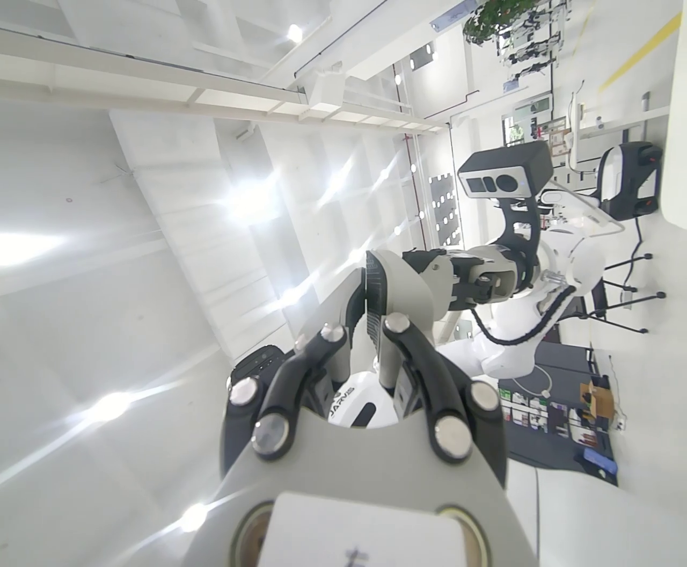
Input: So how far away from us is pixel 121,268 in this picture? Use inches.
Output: approximately 92 in
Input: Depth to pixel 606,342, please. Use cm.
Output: approximately 295 cm
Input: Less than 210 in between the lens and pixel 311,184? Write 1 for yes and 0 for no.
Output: 1
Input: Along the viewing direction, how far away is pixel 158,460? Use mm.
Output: approximately 2515 mm
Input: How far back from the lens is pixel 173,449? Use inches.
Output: approximately 103 in
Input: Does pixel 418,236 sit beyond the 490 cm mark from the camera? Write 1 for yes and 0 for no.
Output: 1
